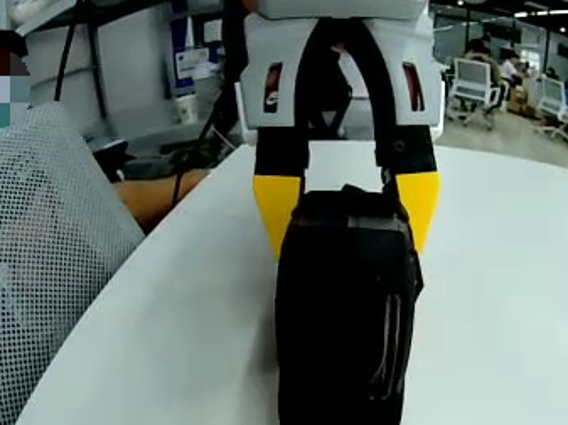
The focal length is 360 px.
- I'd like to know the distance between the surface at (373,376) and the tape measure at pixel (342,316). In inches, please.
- 0.9 inches.
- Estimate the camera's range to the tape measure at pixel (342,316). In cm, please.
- 10.6 centimeters.
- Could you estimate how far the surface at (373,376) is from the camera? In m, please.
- 0.102 meters.
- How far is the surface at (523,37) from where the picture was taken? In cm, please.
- 401.9 centimeters.
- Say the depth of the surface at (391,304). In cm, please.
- 10.4 centimeters.
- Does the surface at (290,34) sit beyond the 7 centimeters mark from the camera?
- Yes.
